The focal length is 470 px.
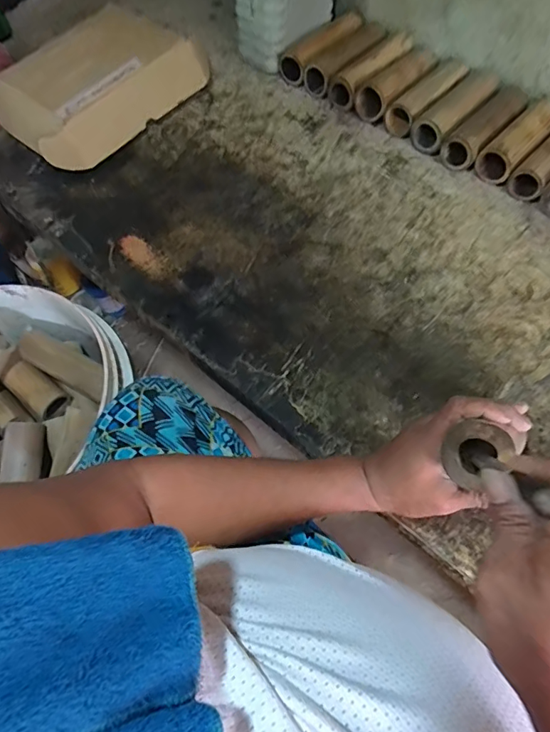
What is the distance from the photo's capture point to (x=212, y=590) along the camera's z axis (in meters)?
0.336

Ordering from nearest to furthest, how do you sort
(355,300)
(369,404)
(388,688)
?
(388,688) → (369,404) → (355,300)

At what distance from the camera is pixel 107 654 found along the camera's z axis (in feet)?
0.658

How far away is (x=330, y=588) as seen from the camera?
0.346m

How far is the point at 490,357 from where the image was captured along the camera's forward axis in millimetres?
595

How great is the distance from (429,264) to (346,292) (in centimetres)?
12.5

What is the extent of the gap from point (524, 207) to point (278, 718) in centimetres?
74.0

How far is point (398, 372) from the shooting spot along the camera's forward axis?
23.01 inches

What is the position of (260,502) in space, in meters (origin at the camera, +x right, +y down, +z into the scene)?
(-0.013, 0.125, 0.428)

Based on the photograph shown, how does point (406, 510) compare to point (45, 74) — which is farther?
point (45, 74)

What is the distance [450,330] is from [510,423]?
242 millimetres

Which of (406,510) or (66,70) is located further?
(66,70)

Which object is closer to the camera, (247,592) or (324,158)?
(247,592)

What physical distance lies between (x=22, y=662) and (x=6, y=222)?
1174mm

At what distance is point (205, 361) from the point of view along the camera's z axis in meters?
0.602

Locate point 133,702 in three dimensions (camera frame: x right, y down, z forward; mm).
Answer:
(-60, 142, 196)

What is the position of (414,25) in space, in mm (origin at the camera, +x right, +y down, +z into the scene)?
(241, -588, 841)

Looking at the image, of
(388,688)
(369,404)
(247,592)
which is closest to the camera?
(388,688)

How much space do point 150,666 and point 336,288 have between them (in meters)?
0.523

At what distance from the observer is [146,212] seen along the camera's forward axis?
718 millimetres

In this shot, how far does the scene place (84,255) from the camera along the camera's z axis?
68.5cm

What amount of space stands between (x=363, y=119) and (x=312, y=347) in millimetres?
459

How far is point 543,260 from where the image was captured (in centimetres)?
67.3
